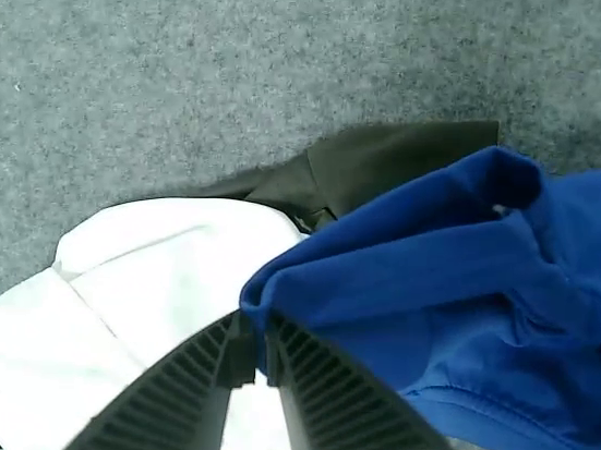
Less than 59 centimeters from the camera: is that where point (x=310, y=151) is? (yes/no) yes
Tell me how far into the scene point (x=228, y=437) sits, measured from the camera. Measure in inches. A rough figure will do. approx. 10 inches
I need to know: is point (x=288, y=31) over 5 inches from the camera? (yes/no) yes
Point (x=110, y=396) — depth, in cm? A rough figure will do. approx. 25 centimeters
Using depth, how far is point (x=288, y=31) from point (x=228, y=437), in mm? approx. 225 millimeters
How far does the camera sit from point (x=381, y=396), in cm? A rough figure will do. approx. 10 centimeters
